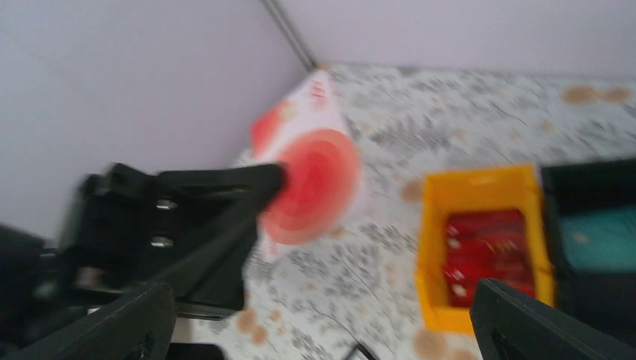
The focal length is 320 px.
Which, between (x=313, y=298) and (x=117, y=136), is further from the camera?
(x=117, y=136)

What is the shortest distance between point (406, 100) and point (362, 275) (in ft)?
1.162

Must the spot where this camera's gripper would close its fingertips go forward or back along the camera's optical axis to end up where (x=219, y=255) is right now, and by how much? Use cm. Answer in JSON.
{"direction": "forward", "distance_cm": 5.2}

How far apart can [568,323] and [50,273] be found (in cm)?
18.1

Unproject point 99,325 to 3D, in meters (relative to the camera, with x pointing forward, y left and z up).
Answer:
(0.067, 0.046, -0.030)

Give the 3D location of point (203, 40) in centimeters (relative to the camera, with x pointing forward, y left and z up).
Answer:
(71.6, 25.9, 32.0)

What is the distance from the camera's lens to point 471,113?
1.751ft

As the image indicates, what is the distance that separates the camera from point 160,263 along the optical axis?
144 mm

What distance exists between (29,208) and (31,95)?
212 mm

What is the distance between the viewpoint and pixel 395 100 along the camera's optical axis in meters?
0.648

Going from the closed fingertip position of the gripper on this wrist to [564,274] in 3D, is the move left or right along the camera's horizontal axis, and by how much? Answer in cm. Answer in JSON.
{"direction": "right", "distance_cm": 21.3}

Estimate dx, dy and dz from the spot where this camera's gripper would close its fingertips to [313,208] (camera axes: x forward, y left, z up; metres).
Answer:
(0.036, 0.004, 0.023)

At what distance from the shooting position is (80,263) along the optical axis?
0.144 meters

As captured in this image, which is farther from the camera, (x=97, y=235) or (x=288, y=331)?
(x=288, y=331)

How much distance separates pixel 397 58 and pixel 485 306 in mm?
683

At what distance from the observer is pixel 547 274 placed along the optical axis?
0.944 feet

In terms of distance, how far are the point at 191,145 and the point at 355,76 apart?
0.425m

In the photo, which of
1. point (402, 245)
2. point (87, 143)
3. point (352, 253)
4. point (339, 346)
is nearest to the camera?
point (339, 346)

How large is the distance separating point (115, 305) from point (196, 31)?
757 mm

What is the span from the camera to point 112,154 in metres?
0.669

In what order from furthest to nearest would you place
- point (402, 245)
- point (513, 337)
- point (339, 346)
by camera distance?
point (402, 245)
point (339, 346)
point (513, 337)

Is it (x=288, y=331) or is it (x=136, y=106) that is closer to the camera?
(x=288, y=331)

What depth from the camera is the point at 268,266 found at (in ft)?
1.845

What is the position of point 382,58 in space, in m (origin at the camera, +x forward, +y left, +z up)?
(0.718, -0.142, 0.279)

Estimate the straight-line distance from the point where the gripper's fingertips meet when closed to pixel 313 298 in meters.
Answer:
0.412

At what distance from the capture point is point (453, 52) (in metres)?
0.583

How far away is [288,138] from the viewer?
0.153 meters
